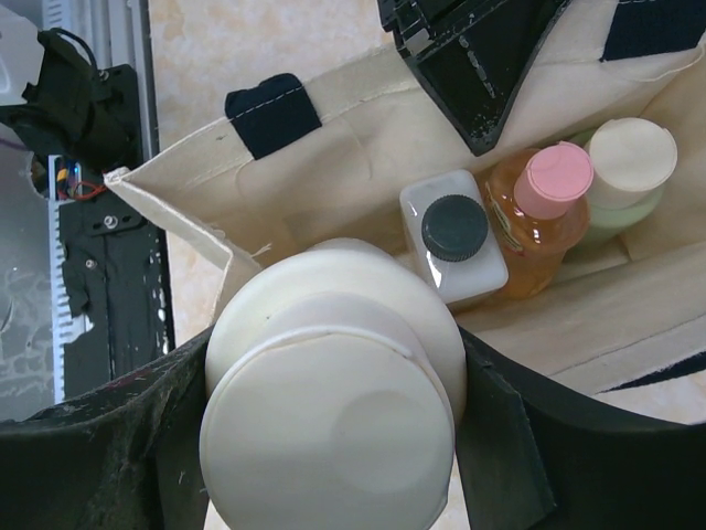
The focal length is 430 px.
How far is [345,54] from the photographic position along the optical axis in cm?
46.6

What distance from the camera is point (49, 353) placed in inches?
17.74

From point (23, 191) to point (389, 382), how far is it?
0.580m

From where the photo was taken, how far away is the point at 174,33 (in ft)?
1.665

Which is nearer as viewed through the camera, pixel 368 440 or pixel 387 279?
pixel 368 440

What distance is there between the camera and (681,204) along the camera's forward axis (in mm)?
268

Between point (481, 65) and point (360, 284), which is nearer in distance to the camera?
point (360, 284)

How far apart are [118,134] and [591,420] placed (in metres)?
0.514

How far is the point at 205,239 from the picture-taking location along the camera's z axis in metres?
0.185

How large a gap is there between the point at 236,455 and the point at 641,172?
26.0cm

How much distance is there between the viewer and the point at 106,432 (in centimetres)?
6.6

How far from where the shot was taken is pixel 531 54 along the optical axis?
0.191 m

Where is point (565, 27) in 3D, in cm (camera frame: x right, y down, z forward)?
(9.3, -10.6, 18.7)

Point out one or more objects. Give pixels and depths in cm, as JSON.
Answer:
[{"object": "cream round bottle", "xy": [331, 403], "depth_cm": 8.1}]

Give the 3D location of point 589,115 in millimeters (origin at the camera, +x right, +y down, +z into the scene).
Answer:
(132, -85, 238)

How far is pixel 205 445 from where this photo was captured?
8.3 cm

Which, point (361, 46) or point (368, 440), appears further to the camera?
point (361, 46)

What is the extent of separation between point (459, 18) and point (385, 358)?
150 millimetres
